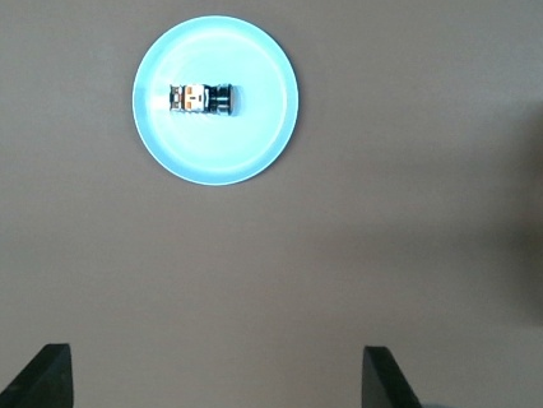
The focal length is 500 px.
The camera is separated from the orange switch seen at (203, 97) by 52.8 cm.
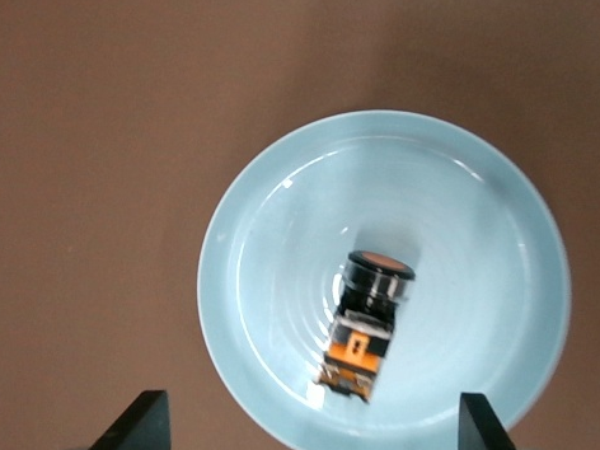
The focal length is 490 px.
The camera is separated from the orange switch seen at (368, 324) by 22.7 cm.
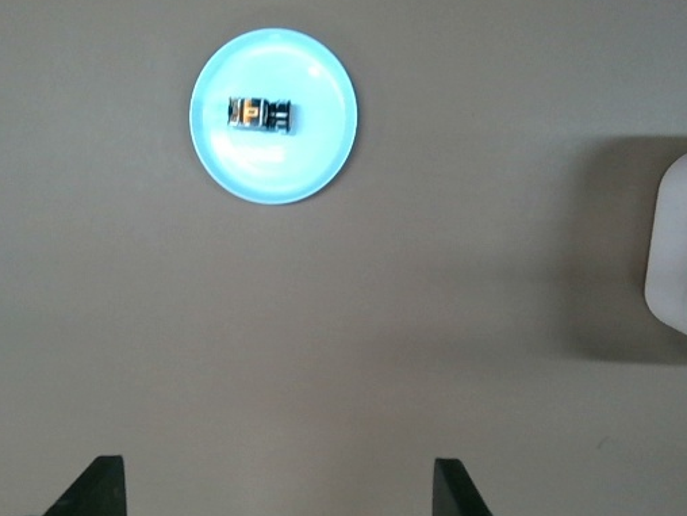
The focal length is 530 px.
The camera is separated from the spot at (319, 392) by 63.5 cm.
